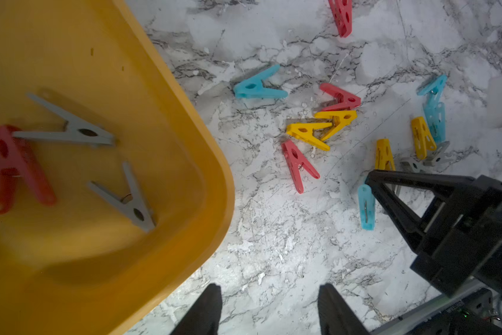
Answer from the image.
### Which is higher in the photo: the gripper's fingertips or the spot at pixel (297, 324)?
The gripper's fingertips.

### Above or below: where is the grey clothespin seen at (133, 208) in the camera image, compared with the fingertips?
Above.

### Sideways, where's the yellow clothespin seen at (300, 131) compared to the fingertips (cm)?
3.8 centimetres right.

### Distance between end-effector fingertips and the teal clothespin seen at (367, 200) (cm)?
16.3 centimetres.

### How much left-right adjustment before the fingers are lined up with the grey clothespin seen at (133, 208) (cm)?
10.4 centimetres left.

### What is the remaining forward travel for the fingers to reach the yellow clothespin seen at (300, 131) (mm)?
152 millimetres.

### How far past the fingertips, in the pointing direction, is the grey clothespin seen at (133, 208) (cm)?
6.7 centimetres.

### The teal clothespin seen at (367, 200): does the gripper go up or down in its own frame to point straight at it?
Down.

